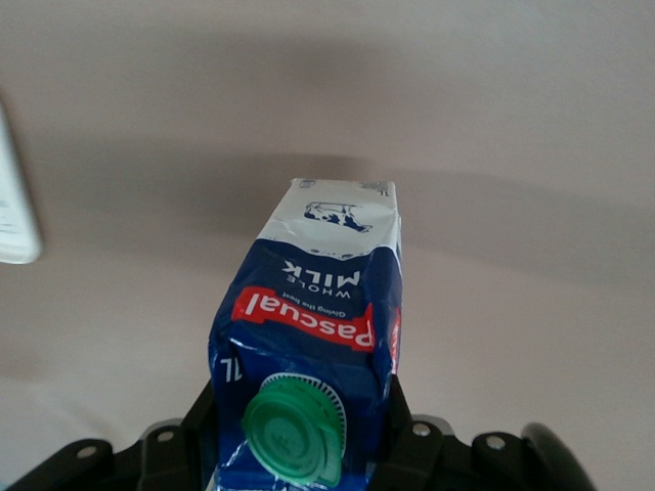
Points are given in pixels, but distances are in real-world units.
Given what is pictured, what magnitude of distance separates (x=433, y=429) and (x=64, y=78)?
0.440 m

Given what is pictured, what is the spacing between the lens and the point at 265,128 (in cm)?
37.0

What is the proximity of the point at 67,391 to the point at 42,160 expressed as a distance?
1.290 ft

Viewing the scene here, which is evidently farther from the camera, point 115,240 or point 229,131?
point 115,240

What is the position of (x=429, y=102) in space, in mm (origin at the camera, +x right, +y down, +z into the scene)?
(85, -124, 339)

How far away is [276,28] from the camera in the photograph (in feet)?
1.074

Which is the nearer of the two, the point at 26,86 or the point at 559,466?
the point at 559,466

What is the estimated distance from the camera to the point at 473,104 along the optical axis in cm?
33.4

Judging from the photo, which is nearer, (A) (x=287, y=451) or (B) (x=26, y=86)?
(A) (x=287, y=451)

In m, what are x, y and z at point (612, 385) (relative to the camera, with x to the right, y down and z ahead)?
(0.329, 0.161, 0.456)

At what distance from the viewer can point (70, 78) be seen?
1.226ft

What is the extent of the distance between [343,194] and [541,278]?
271mm

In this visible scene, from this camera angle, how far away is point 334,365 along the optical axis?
0.383ft

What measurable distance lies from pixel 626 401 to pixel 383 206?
0.450 metres

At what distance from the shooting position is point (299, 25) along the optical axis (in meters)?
0.324

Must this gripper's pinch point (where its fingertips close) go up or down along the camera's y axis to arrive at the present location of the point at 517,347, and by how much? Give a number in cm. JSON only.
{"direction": "down", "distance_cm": 5.5}

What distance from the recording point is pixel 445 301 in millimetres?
434

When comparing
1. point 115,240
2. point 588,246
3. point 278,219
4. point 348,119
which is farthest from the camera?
point 115,240

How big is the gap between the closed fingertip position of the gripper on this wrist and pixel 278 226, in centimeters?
8.0

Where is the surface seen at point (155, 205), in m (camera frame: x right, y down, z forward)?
(-0.190, -0.046, 0.429)

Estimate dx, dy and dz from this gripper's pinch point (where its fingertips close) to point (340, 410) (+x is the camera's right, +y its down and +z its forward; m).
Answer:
(0.014, -0.011, -0.047)

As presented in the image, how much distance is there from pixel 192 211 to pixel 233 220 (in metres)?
0.046

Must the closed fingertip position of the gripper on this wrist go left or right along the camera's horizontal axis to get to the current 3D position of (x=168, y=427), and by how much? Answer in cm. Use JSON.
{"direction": "left", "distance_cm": 3.7}

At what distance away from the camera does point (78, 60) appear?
0.364m

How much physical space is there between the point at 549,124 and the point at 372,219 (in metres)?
0.222

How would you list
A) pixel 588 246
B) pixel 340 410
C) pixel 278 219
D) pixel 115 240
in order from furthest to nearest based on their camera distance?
pixel 115 240
pixel 588 246
pixel 278 219
pixel 340 410

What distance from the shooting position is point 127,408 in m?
0.619
